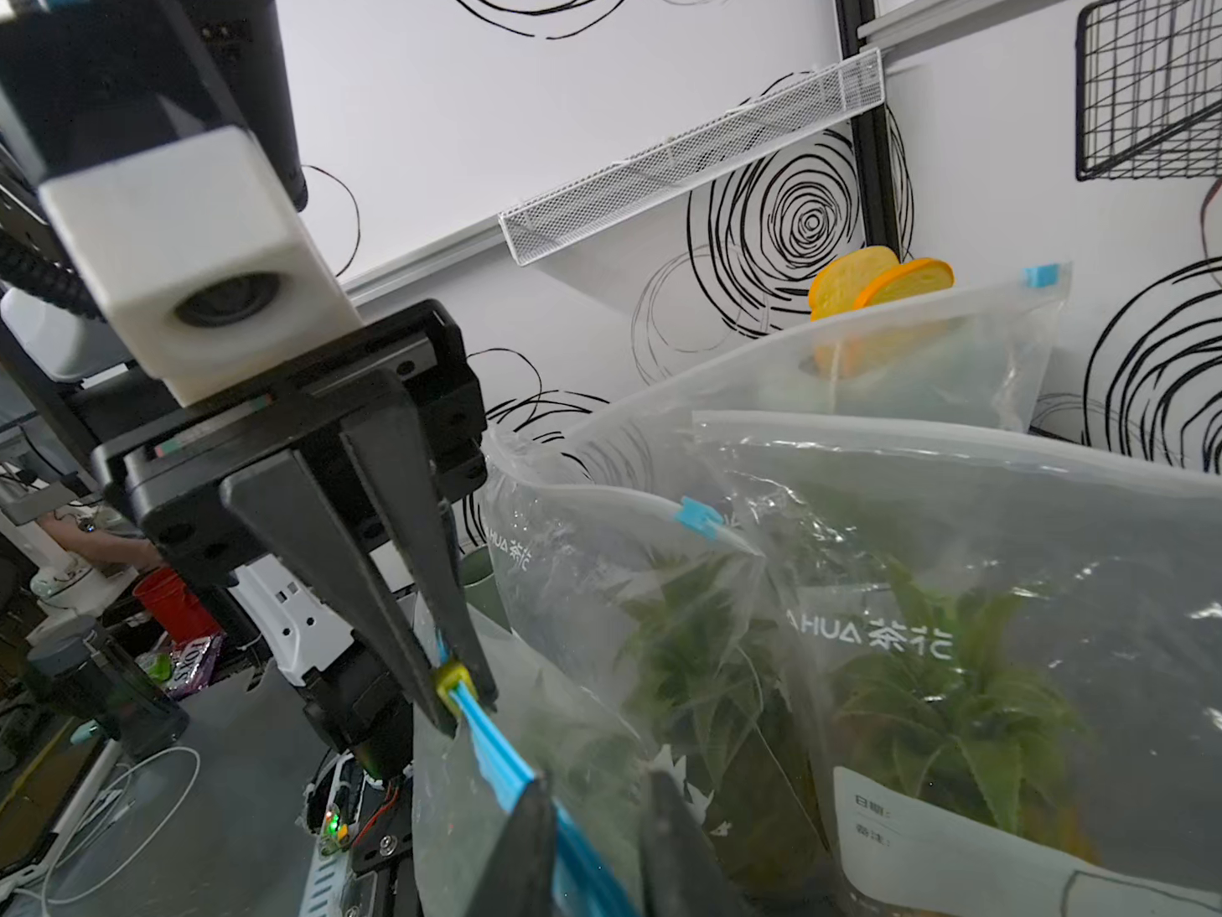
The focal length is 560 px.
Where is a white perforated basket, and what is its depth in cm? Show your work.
Pixel: (561, 217)
Opposite edges: (507, 242), (882, 72)
Size in the image = √((882 - 507)² + (242 - 72)²) = 412 px
True size ≈ 46.5 cm
Distance from the camera = focal length · true size / size in the image = 560 · 46.5 / 412 = 63.2 cm
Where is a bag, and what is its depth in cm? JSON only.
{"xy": [1109, 660], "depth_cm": 17.5}
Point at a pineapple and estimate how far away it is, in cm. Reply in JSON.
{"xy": [958, 727], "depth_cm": 21.2}
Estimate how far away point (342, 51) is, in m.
0.598
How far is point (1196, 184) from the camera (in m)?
0.442
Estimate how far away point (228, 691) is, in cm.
77.8
